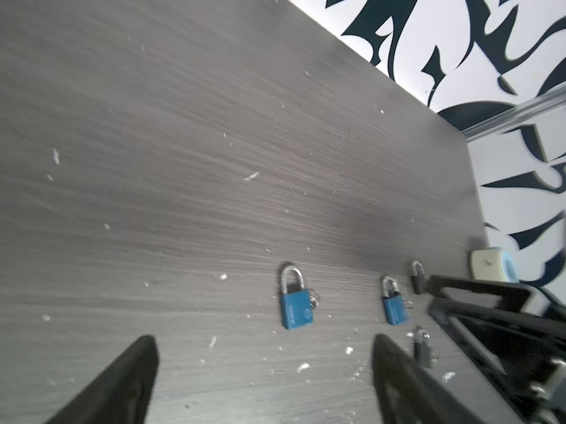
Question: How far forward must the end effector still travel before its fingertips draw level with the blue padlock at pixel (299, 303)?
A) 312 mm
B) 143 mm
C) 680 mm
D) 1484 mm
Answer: B

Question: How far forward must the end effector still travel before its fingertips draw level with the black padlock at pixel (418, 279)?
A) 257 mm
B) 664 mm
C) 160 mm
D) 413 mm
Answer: A

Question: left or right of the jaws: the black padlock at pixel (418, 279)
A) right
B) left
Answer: A

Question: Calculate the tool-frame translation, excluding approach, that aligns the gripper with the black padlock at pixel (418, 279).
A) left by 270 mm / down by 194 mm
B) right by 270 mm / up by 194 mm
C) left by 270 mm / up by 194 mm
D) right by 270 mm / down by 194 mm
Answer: D

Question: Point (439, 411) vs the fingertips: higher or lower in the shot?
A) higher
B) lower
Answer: B

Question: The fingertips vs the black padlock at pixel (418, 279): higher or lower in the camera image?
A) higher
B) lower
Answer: B

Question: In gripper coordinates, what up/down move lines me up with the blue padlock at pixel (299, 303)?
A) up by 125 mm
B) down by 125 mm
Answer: B

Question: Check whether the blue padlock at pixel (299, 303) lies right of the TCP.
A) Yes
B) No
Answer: A

